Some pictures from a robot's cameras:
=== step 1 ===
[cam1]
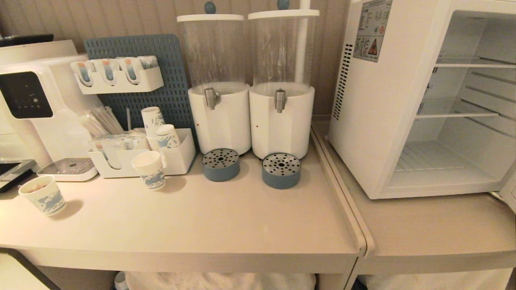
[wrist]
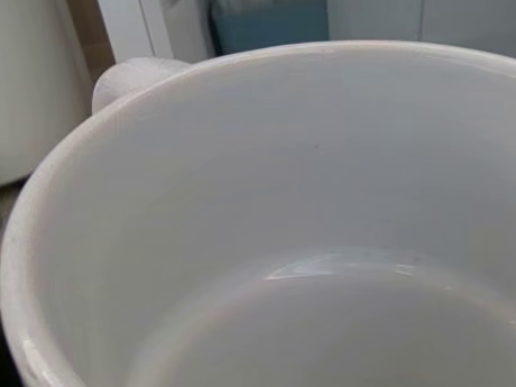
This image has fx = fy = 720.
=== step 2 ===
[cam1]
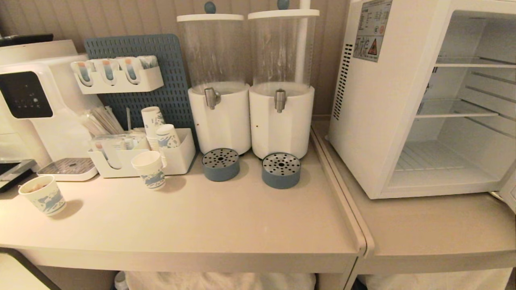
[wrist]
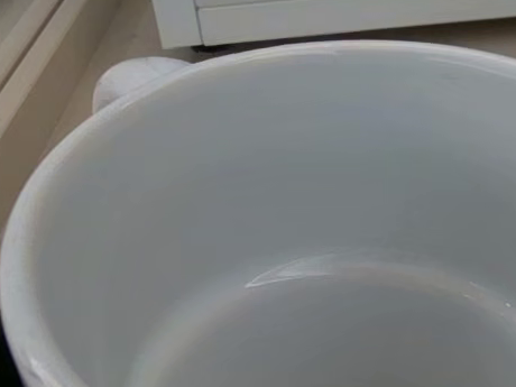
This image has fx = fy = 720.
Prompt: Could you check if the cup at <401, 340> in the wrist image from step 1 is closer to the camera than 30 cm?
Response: yep

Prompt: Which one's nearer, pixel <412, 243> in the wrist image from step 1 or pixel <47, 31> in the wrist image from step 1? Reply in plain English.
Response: That's pixel <412, 243> in the wrist image from step 1.

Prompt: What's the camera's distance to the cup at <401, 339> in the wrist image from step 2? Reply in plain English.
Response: 12.8 cm, roughly.

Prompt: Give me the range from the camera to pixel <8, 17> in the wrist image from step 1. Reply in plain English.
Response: 62.7 cm or so.

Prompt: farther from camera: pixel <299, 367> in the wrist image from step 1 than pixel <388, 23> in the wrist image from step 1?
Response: nope

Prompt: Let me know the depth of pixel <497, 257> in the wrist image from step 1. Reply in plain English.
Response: 12.2 cm.

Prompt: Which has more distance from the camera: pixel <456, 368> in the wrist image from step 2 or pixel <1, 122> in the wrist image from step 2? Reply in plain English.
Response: I think pixel <1, 122> in the wrist image from step 2.

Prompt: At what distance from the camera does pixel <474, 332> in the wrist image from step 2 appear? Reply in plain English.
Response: That's 12.3 cm.

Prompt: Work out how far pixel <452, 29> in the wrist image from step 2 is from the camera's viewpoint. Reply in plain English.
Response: Estimated at 41.0 cm.

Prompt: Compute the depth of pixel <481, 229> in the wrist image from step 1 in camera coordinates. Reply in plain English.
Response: About 12.2 cm.

